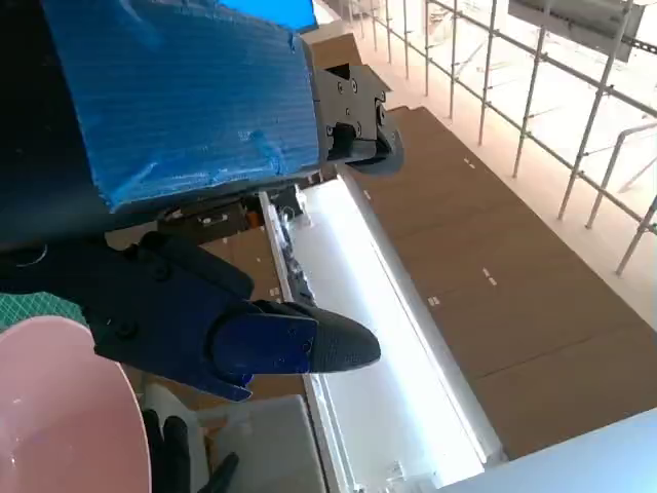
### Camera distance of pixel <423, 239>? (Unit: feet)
7.7

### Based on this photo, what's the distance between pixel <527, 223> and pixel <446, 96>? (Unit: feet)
6.0

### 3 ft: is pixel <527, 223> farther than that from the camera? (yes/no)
Yes

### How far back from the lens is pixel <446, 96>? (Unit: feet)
11.9

